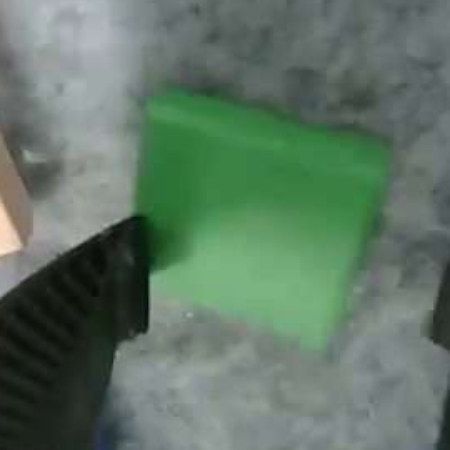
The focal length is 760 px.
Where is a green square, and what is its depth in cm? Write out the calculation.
Location: (257, 202)
Edge pixels: (137, 190), (366, 249)
Apparent size = sqrt((366 - 137)^2 + (249 - 190)^2) = 236 px
True size: about 3.5 cm
Distance = focal length * true size / apparent size = 760 * 3.5 / 236 = 11.3 cm
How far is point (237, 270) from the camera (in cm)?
11.7
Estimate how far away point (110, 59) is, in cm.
11.0
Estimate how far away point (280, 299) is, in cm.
11.7
